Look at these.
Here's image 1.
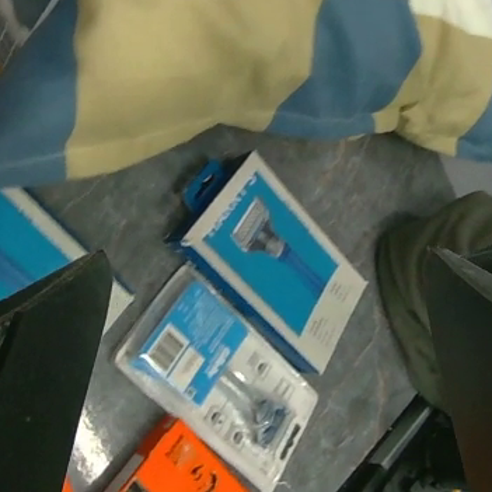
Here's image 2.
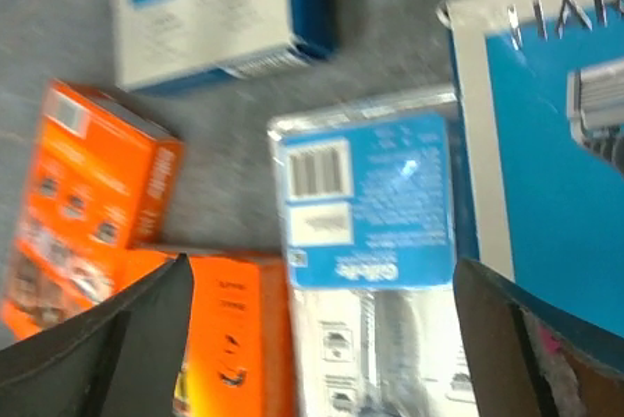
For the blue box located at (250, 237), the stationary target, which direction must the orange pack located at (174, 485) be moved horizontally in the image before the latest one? Right.
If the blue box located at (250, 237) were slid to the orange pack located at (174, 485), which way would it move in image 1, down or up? Down.
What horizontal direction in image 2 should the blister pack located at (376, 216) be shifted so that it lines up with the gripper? Left.
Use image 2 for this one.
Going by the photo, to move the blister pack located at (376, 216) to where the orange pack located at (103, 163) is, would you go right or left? Left.
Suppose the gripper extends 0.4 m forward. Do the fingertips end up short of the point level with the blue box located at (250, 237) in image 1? No.
